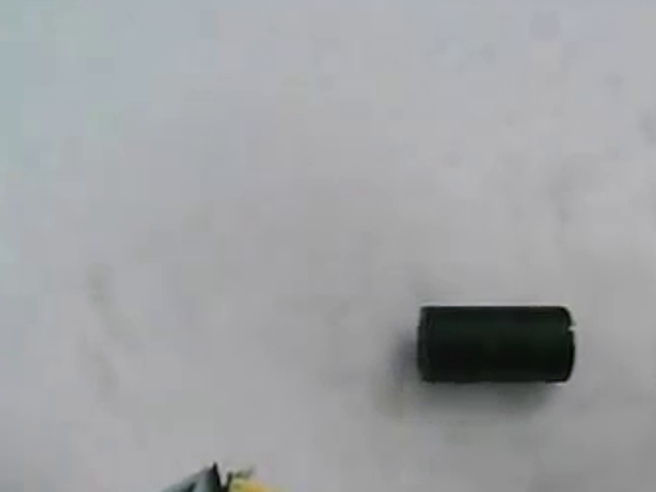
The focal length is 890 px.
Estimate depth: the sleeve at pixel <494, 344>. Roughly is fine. 218 millimeters
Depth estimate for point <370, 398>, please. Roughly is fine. 234 millimeters
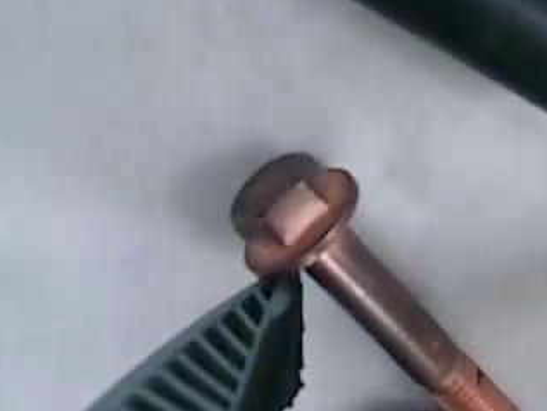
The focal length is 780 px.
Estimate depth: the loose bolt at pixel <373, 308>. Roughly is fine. 130 millimeters
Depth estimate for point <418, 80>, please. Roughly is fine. 126 millimeters
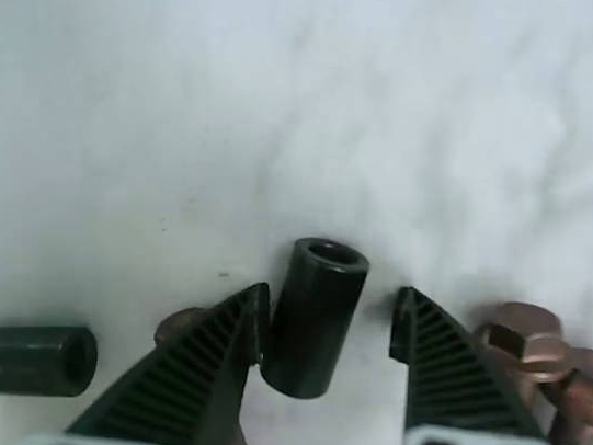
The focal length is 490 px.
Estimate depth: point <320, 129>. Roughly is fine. 126 millimeters
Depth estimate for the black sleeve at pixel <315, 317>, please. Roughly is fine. 125 millimeters
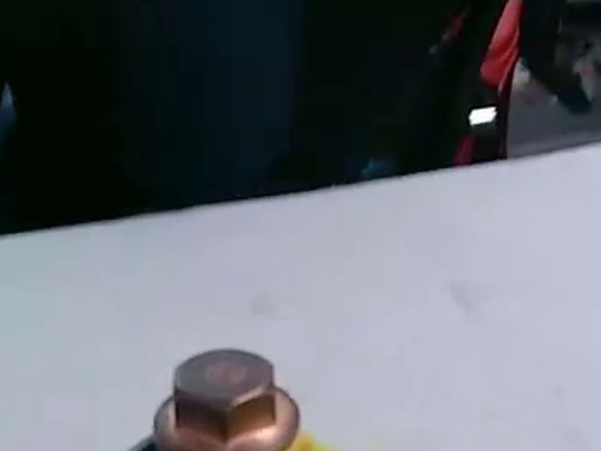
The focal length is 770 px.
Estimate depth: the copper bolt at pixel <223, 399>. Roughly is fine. 112 millimeters
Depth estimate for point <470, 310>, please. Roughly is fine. 385 millimeters
